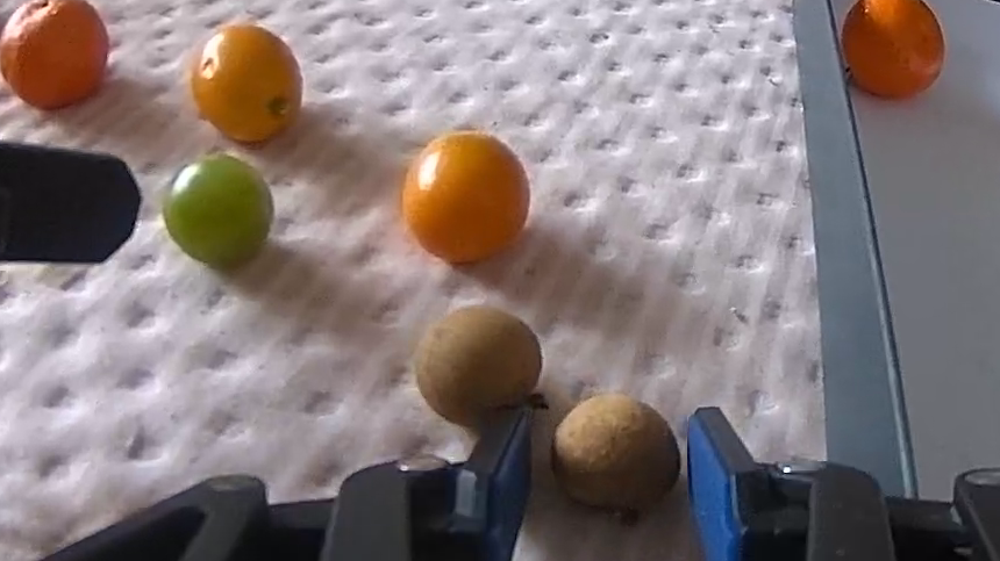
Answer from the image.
Give me the depth of the green fruit at x=216, y=209.
Options: 12 in | 7 in
Answer: 7 in
What depth does the camera see the orange at x=468, y=188 at?
Options: 33 in | 16 in | 8 in
Answer: 8 in
